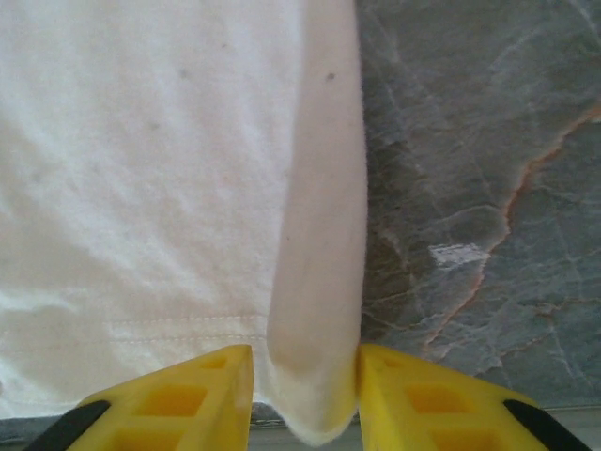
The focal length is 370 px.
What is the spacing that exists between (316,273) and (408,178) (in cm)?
3.4

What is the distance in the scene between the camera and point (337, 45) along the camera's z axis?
83 millimetres

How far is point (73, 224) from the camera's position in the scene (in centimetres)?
10.2

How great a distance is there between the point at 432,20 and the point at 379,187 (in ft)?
0.132

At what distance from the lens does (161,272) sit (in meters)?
0.103

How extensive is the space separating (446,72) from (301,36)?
0.035 metres

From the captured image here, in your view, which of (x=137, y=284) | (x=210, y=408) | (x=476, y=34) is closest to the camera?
(x=210, y=408)

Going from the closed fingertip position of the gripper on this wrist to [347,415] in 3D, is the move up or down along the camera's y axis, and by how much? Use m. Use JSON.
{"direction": "down", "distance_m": 0.017}

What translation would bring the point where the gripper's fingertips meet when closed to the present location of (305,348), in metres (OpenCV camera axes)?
(0.000, -0.002, 0.003)

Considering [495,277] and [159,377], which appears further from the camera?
[495,277]

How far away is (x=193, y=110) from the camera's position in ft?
0.296

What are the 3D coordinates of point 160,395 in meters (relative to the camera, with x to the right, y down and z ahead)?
(-0.028, 0.033, 0.070)

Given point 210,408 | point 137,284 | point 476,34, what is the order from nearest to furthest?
point 210,408 → point 476,34 → point 137,284

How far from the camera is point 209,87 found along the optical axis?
88 millimetres

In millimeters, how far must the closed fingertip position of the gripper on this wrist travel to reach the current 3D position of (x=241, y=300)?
24

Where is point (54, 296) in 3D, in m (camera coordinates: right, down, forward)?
(-0.075, 0.022, 0.109)

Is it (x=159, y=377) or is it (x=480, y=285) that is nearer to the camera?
(x=159, y=377)

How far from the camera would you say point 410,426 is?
0.057 m

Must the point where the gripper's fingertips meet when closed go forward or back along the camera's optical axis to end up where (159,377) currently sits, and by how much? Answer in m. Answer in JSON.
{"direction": "back", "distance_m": 0.021}

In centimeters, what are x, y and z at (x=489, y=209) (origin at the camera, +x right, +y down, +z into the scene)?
(4.7, -0.3, 9.3)

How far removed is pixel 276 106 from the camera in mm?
88

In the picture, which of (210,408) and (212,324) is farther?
(212,324)

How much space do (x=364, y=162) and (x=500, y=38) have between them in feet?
0.134

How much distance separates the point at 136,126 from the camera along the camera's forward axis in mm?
93

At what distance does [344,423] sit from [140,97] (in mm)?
101

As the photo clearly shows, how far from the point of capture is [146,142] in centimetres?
9.4

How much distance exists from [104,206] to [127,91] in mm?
31
